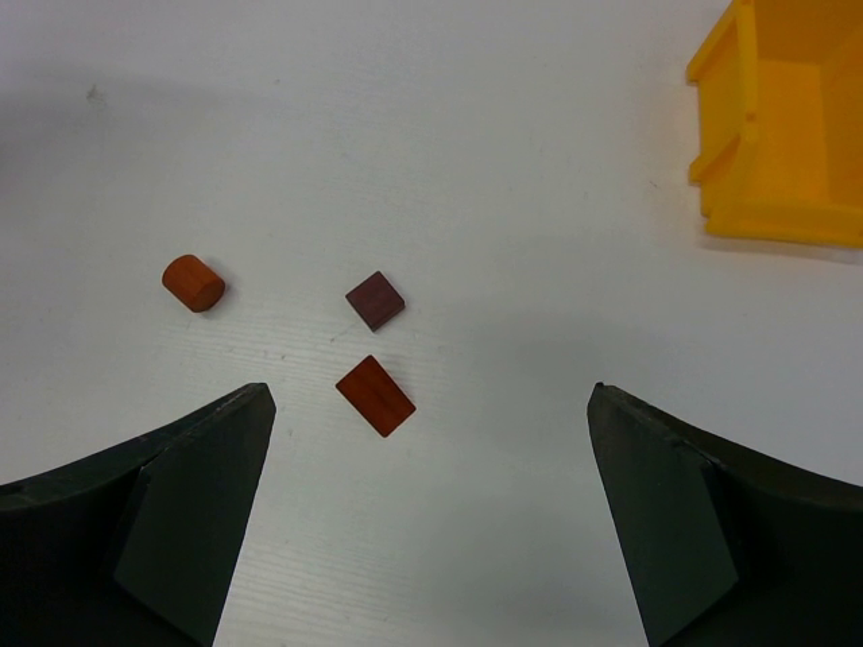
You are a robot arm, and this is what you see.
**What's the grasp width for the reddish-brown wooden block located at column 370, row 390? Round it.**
Roughly 3 cm.

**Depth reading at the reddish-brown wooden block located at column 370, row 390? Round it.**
Estimated at 33 cm.

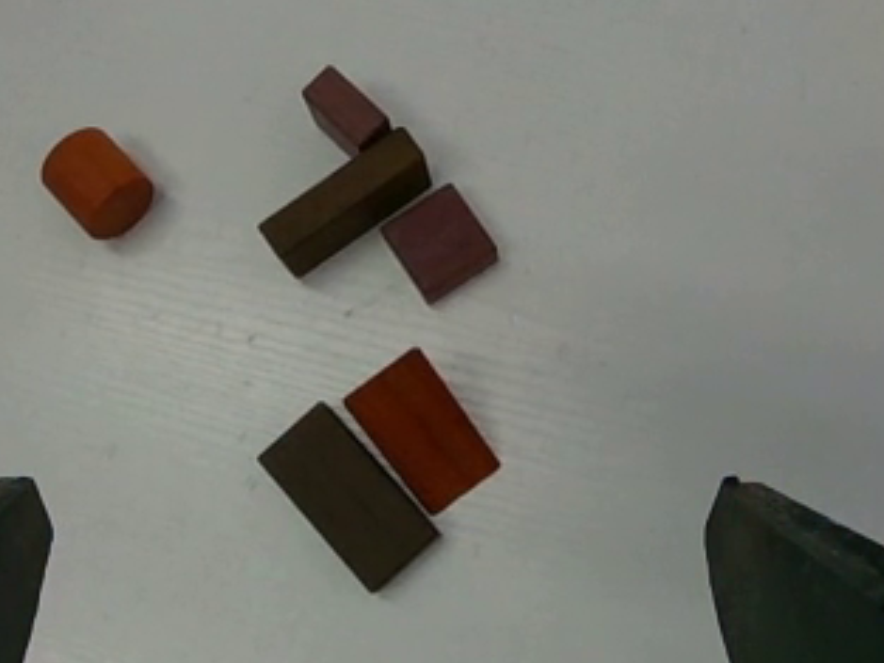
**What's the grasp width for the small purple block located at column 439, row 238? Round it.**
Roughly 3 cm.

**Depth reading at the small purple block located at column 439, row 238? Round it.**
Estimated at 38 cm.

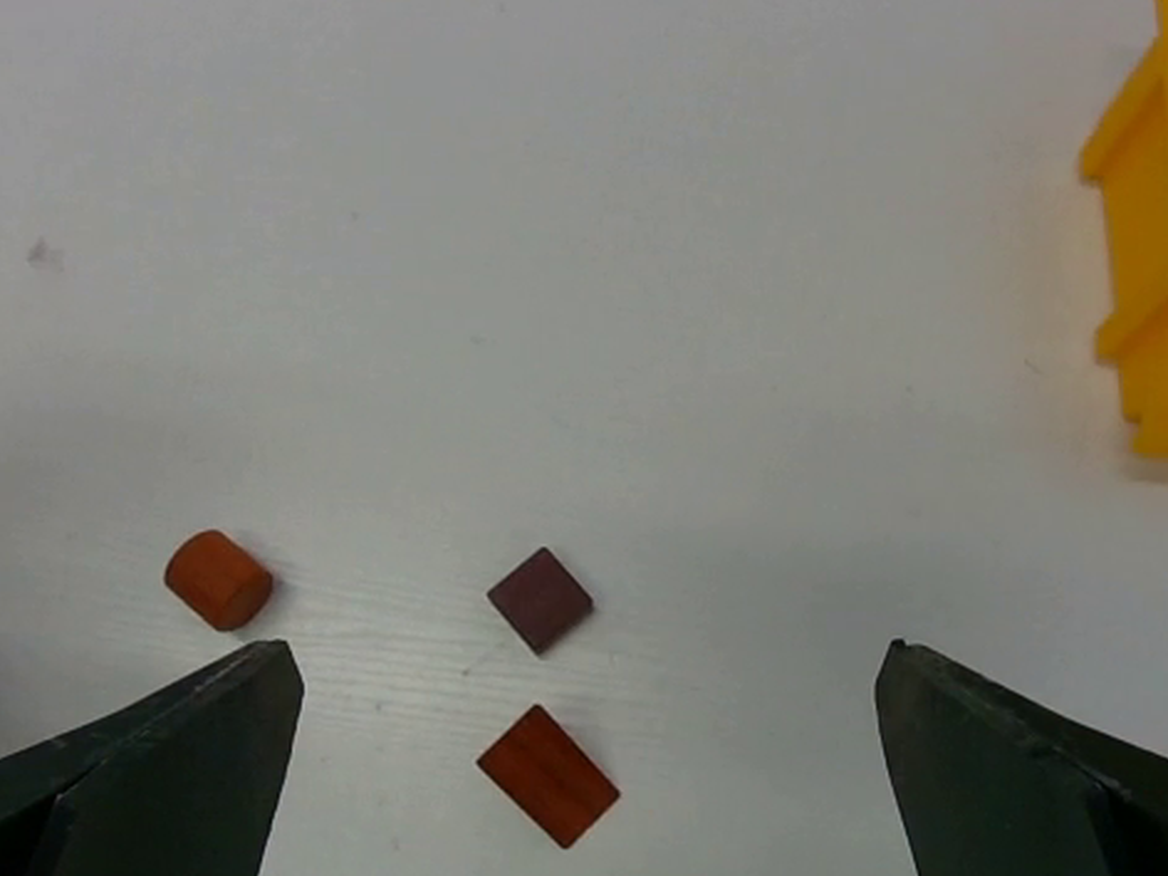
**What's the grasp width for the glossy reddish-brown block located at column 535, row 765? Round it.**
Roughly 3 cm.

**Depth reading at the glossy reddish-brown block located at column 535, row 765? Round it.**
Estimated at 34 cm.

